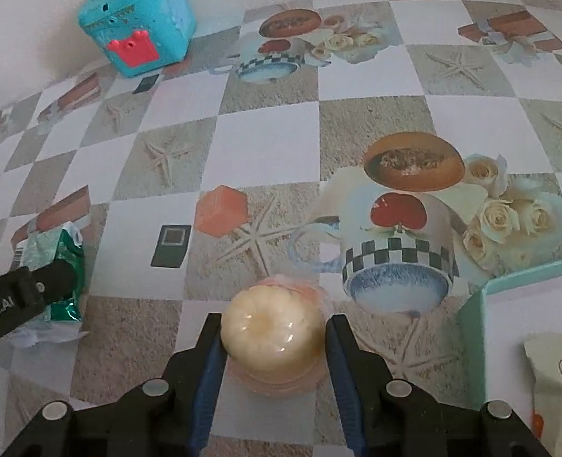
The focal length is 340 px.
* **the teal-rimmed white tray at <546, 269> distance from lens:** 9.9cm
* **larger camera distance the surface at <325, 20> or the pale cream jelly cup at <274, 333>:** The surface at <325, 20>
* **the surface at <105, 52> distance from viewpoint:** 25.0cm
